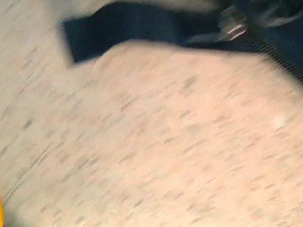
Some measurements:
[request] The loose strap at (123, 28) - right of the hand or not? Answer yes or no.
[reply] No
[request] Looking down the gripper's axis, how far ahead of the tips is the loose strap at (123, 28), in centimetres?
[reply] 10.0
